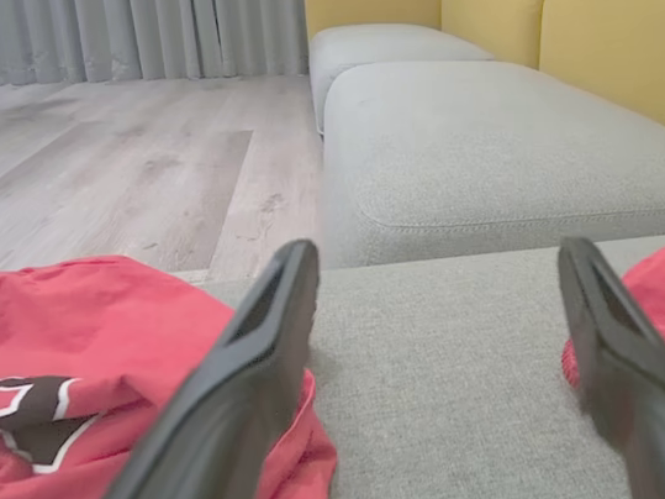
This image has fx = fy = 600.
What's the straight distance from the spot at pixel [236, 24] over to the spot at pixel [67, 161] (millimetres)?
1761
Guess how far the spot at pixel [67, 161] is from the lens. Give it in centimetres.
213.1
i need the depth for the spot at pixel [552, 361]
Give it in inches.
12.3
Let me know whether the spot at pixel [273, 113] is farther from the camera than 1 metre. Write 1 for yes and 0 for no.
1
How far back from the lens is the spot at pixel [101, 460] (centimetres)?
20.8
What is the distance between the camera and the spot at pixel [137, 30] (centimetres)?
352.0
